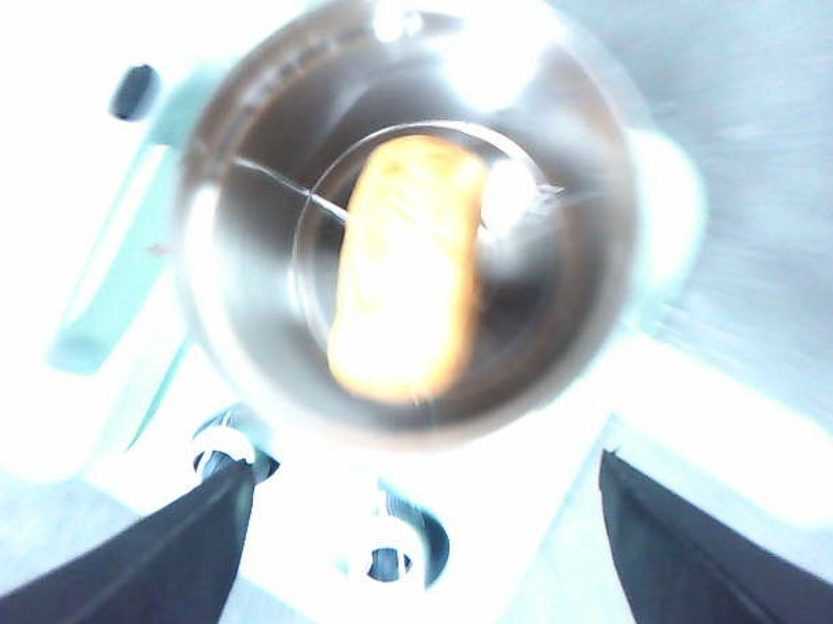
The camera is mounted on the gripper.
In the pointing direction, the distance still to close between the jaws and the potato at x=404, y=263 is 9 cm.
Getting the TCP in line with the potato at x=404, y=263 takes 1 cm to the left and 2 cm up.
